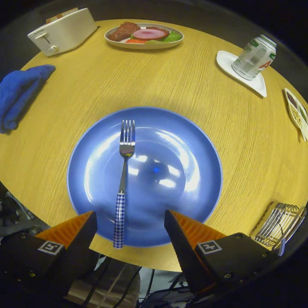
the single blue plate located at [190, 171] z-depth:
18.3 centimetres
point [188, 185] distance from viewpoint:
18.1 centimetres
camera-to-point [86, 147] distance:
16.3 centimetres
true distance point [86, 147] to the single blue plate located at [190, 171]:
14.1 centimetres
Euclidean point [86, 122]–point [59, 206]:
16.0 centimetres
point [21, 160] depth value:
17.5 centimetres
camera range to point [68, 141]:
18.6 centimetres
